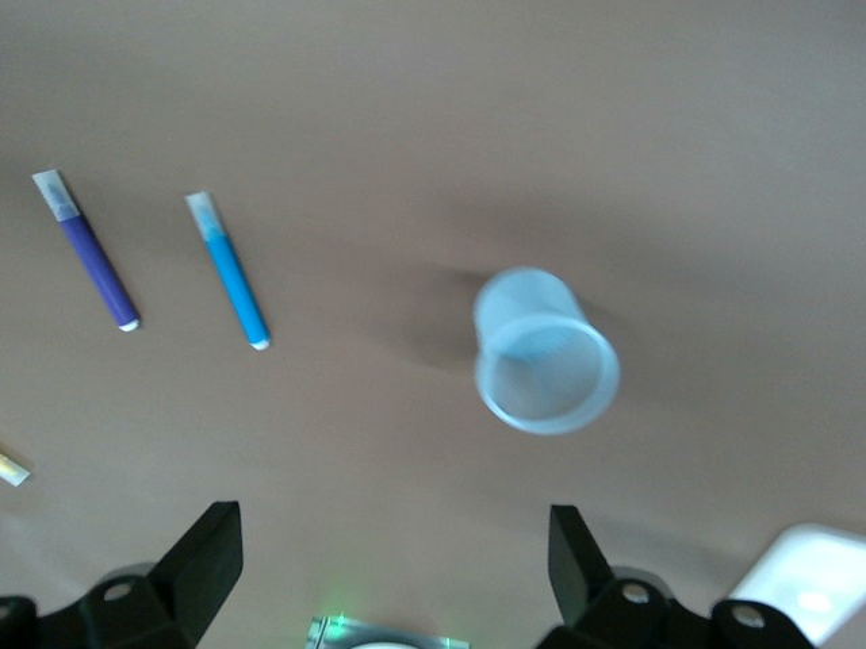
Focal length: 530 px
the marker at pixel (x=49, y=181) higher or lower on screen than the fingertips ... Higher.
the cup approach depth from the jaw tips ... 26.8 centimeters.
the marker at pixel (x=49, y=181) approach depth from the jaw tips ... 24.1 centimeters.
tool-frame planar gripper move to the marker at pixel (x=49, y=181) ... Left by 27.4 centimeters, up by 14.1 centimeters.
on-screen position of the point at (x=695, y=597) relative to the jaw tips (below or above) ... Below.
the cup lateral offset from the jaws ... Right by 10.4 centimeters.
